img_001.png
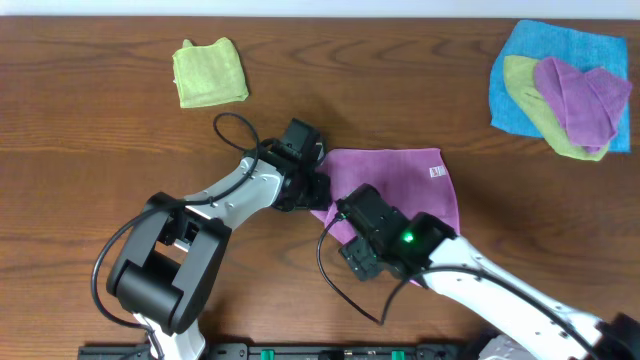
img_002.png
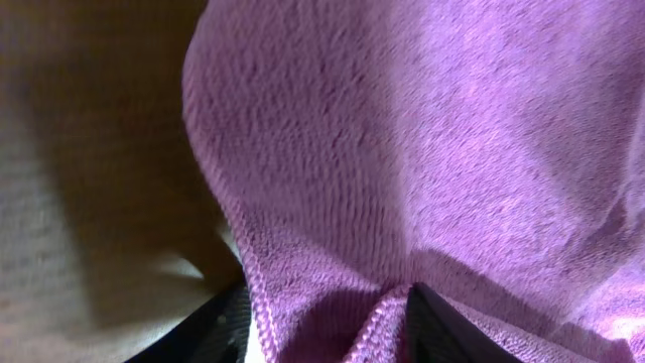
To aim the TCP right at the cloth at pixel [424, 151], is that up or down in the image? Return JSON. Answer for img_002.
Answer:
{"estimate": "up"}
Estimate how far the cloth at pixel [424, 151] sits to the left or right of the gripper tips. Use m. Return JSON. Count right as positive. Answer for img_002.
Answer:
{"right_m": 0.031}
